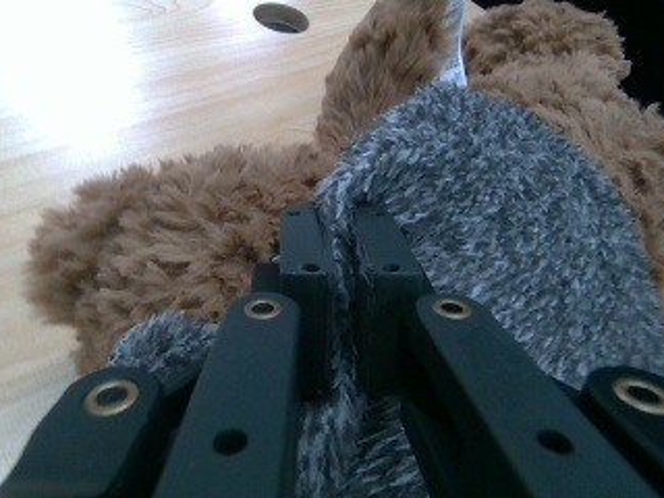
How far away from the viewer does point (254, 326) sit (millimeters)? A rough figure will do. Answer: 71
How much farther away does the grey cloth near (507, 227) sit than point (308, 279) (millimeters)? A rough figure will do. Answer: 45
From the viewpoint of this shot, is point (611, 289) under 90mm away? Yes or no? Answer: no
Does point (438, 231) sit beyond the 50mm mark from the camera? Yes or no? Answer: yes
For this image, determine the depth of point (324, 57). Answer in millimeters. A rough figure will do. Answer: 362
